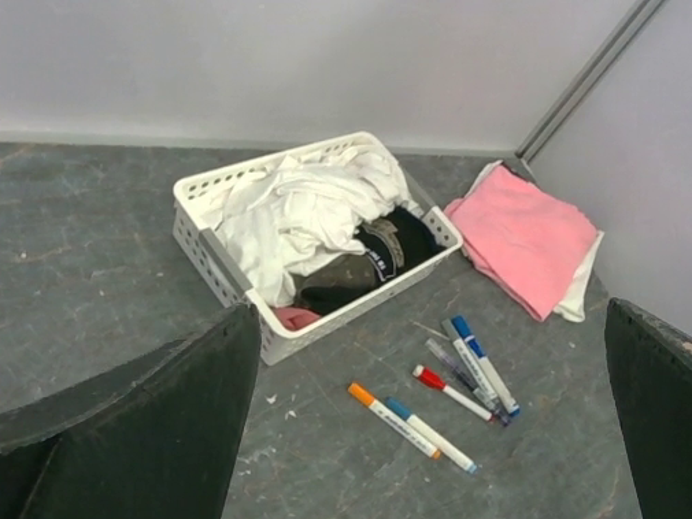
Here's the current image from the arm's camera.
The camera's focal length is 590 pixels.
Checking point column 577, row 182 against point column 536, row 518, the farther from the camera turns out to be point column 577, row 182.
Of point column 60, row 332 and point column 145, row 407, the more remote from the camera is point column 60, row 332.
From the viewpoint of this photo, point column 89, row 2 is 619 mm away.
In this image, the depth of point column 525, row 497 is roughly 657 mm.
Measured point to point, point column 536, row 518 and point column 577, row 182 are 601 mm apart.
Looking through the camera, point column 333, row 222 is about 661 mm away.
